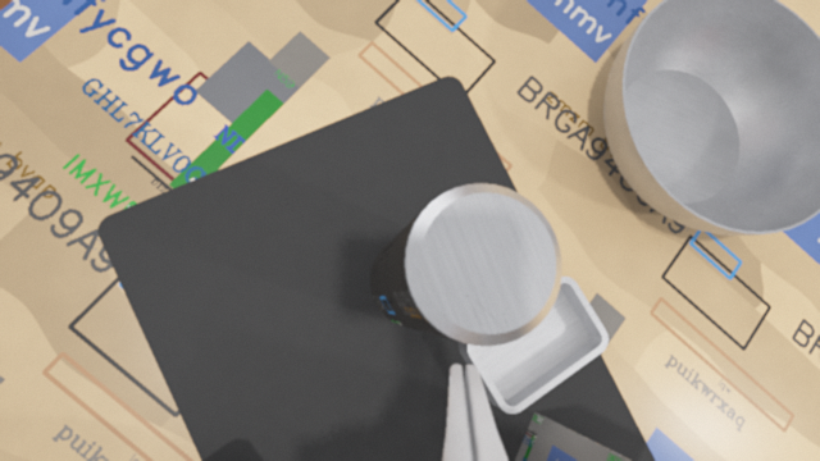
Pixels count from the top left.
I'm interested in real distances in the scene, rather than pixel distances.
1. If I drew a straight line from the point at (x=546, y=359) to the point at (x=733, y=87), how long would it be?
0.225 m
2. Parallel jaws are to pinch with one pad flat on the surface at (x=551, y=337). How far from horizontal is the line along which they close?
90°
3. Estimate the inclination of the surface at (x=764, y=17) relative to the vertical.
8°
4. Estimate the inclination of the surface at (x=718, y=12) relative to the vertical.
16°
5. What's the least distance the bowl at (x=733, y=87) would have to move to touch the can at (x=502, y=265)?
0.102 m
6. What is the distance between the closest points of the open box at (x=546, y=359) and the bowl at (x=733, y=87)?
0.062 m
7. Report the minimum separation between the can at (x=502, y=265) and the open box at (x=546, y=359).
0.015 m
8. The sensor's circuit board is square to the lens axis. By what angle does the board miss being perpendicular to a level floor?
77°
